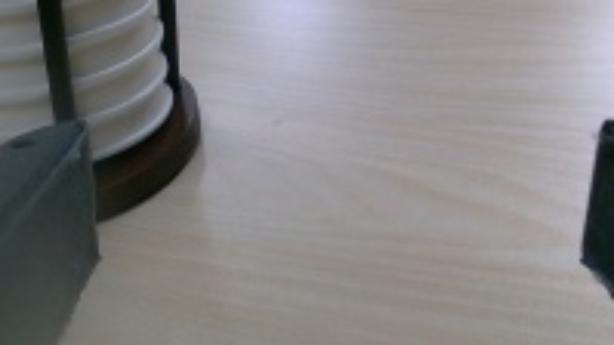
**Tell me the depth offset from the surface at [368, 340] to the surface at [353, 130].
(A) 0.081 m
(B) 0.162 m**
(A)

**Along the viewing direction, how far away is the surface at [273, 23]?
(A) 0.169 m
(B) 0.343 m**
(B)

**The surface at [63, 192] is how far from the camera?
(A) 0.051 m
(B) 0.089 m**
(B)

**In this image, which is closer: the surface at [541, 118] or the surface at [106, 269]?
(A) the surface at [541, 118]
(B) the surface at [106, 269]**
(B)

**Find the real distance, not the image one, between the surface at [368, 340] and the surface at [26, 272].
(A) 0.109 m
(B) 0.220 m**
(A)

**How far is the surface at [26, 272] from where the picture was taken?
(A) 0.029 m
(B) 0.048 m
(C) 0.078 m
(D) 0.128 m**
(C)

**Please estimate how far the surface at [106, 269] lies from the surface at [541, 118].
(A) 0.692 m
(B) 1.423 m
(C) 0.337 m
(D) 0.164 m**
(D)

